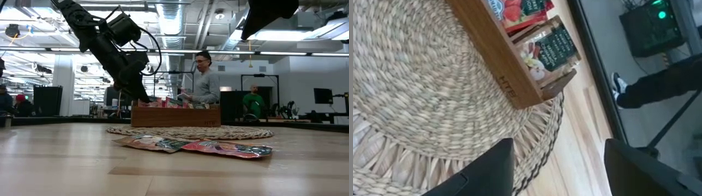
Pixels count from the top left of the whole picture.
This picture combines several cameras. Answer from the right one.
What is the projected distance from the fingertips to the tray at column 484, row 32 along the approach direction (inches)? 8.9 inches
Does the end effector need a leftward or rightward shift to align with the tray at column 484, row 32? left
